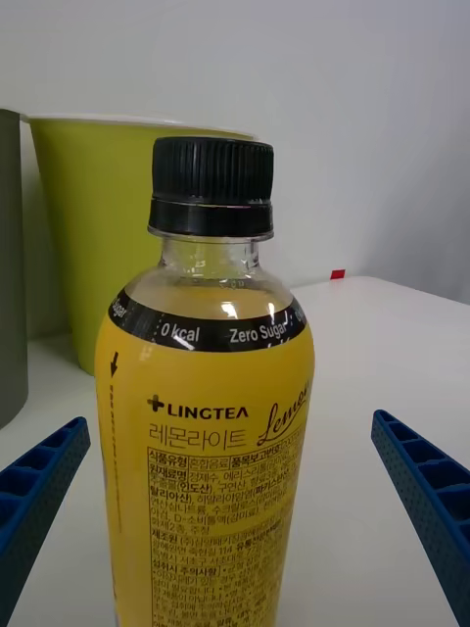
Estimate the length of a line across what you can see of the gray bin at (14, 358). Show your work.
Actual span ~ 22.8 cm
Opposite edges: (13, 113), (13, 417)
Apparent span = 417 - 113 = 304 px
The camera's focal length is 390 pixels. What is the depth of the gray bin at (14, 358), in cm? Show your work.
Distance from the camera = focal length * actual span / apparent span = 390 * 22.8 / 304 = 29.2 cm
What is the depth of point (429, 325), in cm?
56.4
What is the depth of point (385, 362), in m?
0.444
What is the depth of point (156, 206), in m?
0.094
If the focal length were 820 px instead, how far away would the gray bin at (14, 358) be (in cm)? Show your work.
Distance from the camera = focal length * actual span / apparent span = 820 * 22.8 / 304 = 61.5 cm
